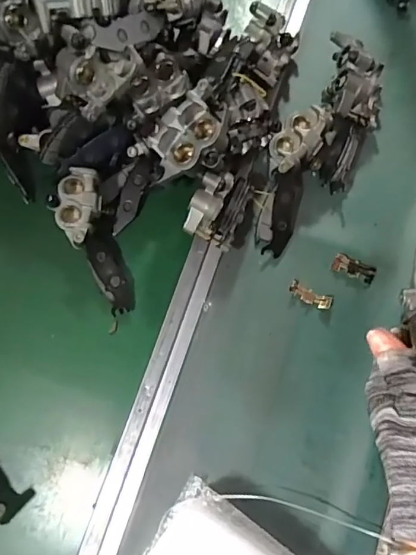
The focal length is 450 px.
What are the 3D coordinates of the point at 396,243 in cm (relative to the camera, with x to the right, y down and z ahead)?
(23.3, -4.1, 55.7)

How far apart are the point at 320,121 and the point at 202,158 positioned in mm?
146

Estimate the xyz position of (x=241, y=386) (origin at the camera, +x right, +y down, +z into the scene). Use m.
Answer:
(0.040, 0.132, 0.539)

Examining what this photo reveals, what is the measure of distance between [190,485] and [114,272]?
25.6cm

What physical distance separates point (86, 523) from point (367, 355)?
0.368m

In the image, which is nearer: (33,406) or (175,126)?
(175,126)

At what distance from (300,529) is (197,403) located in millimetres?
175

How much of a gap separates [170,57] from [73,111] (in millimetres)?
122

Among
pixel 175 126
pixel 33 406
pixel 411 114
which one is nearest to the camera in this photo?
pixel 175 126

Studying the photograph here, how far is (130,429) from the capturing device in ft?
1.675

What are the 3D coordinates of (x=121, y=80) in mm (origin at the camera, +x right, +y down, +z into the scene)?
(-91, -207, 490)

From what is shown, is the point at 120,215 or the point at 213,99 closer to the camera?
the point at 213,99

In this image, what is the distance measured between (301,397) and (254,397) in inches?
2.16

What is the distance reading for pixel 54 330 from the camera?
1.812ft

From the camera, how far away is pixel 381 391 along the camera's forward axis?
0.946 ft

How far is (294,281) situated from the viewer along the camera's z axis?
1.781ft

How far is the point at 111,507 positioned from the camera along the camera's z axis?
19.18 inches

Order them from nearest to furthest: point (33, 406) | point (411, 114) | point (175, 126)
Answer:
1. point (175, 126)
2. point (33, 406)
3. point (411, 114)

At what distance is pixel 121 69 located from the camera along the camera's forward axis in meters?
0.496

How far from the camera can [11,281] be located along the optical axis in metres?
0.565

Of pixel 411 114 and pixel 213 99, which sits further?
pixel 411 114

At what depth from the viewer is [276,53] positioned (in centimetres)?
60.0

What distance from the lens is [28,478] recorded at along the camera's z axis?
1.631 feet
